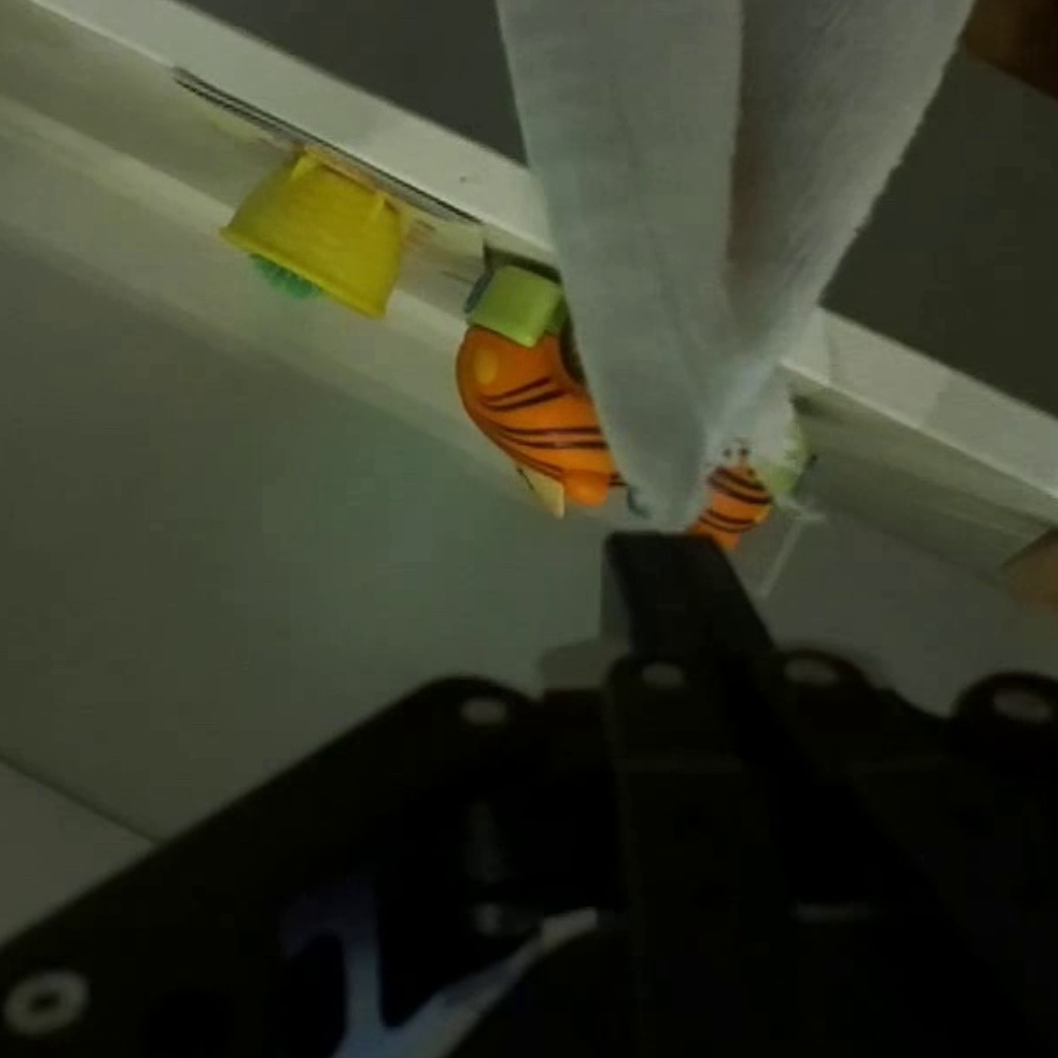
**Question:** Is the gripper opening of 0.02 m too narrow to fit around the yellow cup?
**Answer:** yes

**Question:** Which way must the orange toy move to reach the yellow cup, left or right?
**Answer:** left

